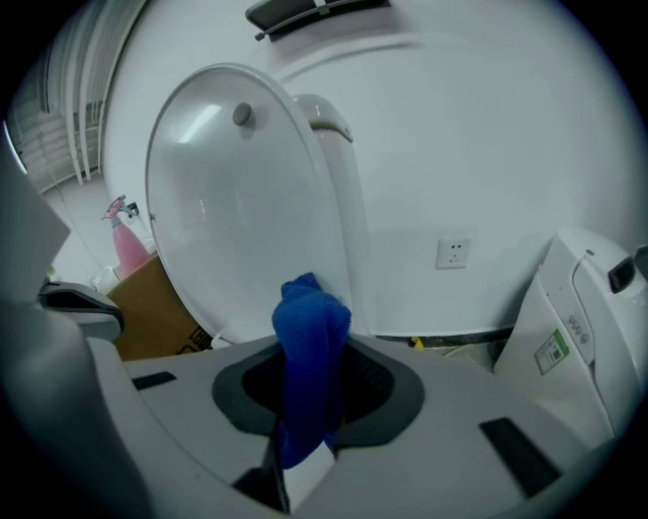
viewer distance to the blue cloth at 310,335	7.1 cm
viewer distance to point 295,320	7.3 cm
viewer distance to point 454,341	45.1 cm
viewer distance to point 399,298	43.0 cm
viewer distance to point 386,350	7.1 cm
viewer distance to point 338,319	8.0 cm
